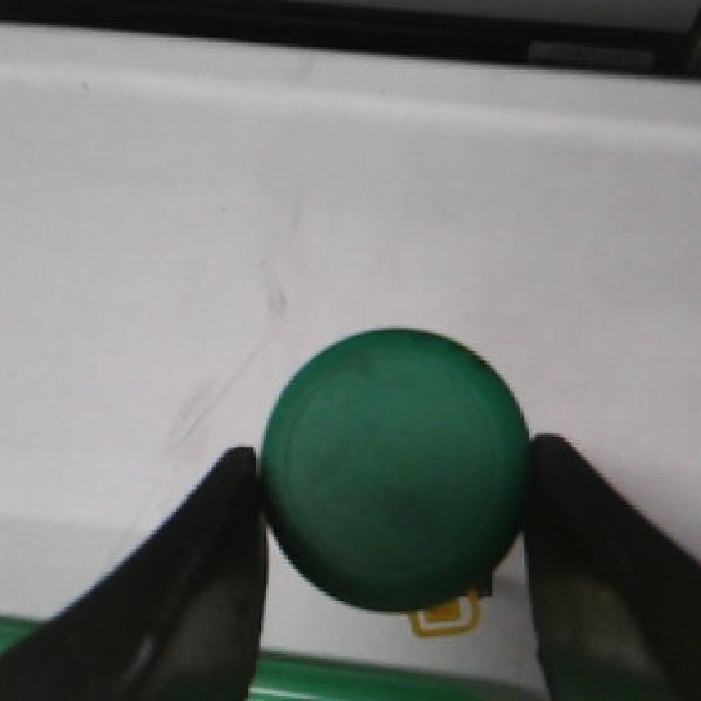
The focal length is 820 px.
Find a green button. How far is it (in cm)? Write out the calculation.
Position in the image: (395, 445)
Edges: (394, 330), (394, 609)
Span in pixels = 609 - 330 = 279 px
Physical span ~ 3.8 cm
Depth = focal length * physical span / span in pixels = 820 * 3.8 / 279 = 11.2 cm
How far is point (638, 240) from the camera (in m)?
0.240
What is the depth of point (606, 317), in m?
0.233
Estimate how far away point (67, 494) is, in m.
0.220
